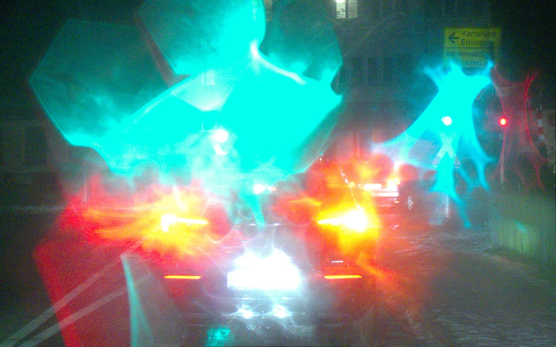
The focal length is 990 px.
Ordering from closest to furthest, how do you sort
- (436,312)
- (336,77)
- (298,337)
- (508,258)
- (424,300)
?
(298,337) < (436,312) < (424,300) < (508,258) < (336,77)

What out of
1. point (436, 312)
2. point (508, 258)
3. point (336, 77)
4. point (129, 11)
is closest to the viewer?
point (436, 312)

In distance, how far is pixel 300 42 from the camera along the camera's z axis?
48.4 m

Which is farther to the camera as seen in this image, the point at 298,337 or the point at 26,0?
the point at 26,0

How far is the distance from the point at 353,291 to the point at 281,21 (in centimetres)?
4203

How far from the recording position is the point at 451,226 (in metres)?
21.9

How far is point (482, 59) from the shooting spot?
82.6 feet

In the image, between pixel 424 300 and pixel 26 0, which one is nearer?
pixel 424 300

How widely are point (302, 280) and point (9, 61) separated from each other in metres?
63.3

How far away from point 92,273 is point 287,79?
35.2 meters

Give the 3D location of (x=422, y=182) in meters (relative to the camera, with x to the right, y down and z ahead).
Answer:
(3.74, 0.30, 25.37)

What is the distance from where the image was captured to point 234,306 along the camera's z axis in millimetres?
7213

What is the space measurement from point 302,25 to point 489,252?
1331 inches

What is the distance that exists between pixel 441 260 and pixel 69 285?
17.4ft

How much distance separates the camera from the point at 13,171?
4943 cm

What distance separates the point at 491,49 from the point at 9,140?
31025 mm

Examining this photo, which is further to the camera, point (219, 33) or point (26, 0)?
point (26, 0)

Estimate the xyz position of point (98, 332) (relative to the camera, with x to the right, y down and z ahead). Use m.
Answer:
(-1.63, 1.49, 9.10)

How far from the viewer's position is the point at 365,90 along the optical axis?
47.6m

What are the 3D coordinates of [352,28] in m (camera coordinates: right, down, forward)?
(3.70, -6.81, 47.89)

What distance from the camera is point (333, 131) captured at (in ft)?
158

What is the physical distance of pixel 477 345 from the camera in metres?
7.77

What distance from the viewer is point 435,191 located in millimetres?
25413
